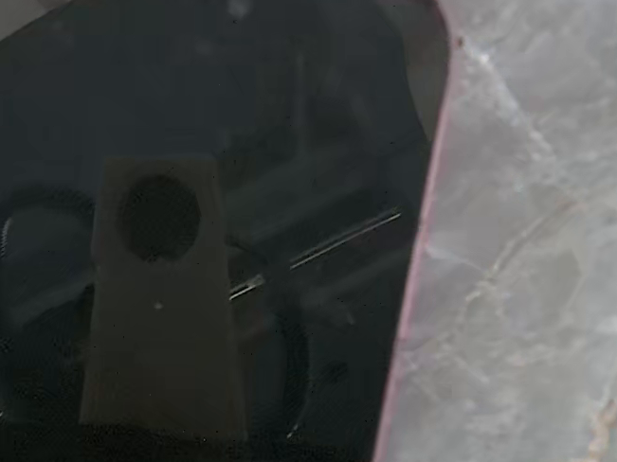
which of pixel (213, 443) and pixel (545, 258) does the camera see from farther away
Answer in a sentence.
Pixel (545, 258) is further.
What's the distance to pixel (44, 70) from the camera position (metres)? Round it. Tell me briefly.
Estimated at 0.08 m.
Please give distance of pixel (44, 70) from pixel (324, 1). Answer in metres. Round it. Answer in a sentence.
My estimate is 0.04 m.
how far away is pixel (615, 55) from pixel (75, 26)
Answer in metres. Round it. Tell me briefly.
Best guess: 0.08 m.
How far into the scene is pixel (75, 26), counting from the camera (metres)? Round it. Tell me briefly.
Roughly 0.08 m from the viewpoint.
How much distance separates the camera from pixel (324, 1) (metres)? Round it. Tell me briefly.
Roughly 0.09 m.
